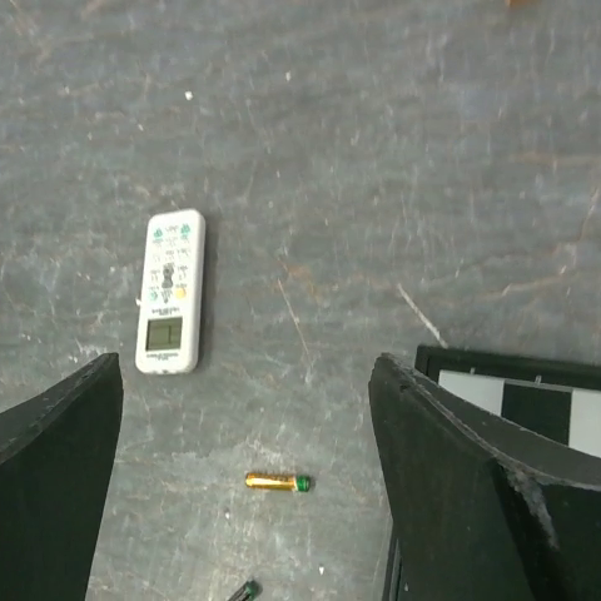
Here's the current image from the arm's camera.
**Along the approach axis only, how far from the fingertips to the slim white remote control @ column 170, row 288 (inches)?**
7.6 inches

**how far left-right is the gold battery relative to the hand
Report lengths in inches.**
0.3 inches right

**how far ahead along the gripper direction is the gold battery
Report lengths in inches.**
2.2 inches

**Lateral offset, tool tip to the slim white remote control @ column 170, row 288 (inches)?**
2.4 inches left

